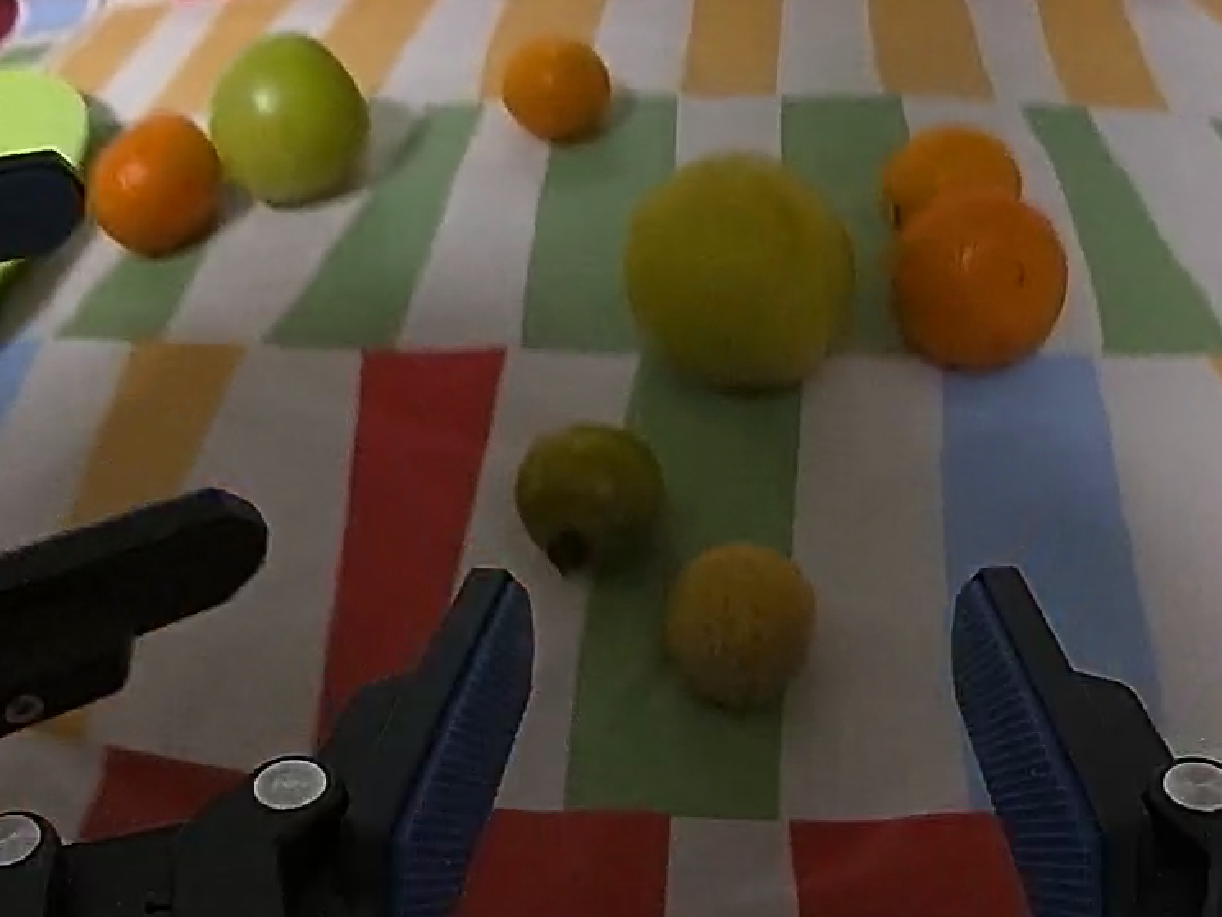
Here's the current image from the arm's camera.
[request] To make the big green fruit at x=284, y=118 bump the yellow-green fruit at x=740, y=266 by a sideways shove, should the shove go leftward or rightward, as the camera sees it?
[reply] rightward
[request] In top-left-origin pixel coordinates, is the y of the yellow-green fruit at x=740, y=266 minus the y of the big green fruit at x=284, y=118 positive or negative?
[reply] positive
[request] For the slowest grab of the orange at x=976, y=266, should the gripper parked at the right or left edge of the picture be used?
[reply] left
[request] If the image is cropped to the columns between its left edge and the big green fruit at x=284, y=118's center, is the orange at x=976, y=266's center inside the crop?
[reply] no
